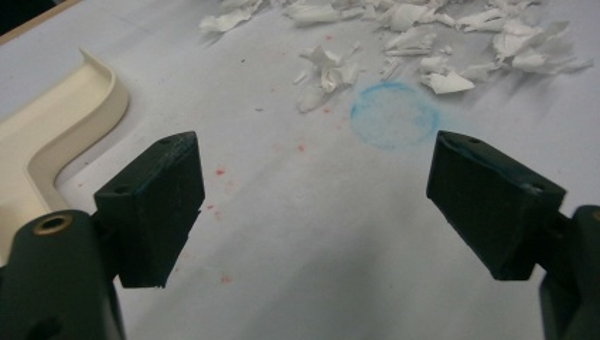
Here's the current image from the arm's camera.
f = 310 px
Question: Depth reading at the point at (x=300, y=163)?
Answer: 0.156m

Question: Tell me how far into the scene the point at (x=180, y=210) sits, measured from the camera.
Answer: 0.085m

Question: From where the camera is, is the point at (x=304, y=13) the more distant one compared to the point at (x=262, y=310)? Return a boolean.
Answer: true

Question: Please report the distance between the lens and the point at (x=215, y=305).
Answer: 0.123m

